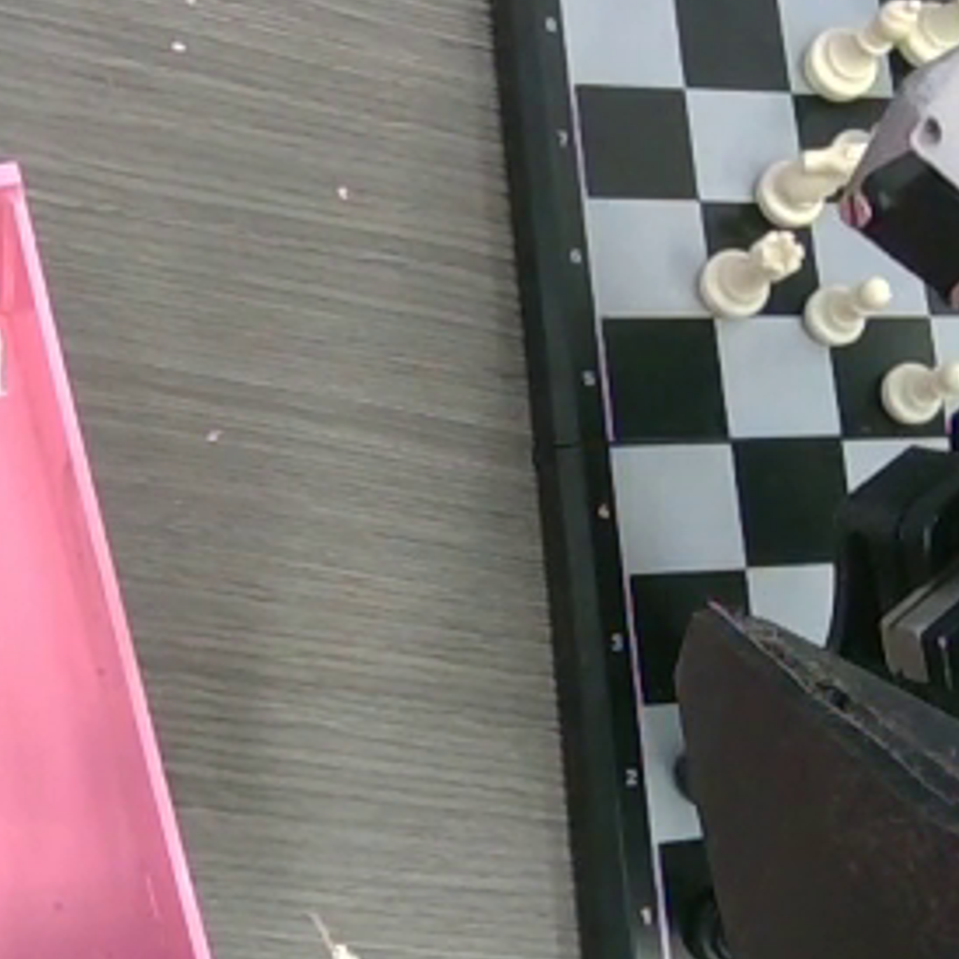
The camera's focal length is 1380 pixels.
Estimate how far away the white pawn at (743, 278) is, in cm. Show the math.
True span ~ 2.8 cm
Endpoints: (703, 299), (804, 249)
Span in pixels = sqrt((804 - 703)**2 + (299 - 249)**2) = 113 px
Distance from the camera = focal length * true span / span in pixels = 1380 * 2.8 / 113 = 34.2 cm
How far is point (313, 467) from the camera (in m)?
0.336
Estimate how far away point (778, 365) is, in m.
0.350
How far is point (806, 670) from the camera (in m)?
0.119
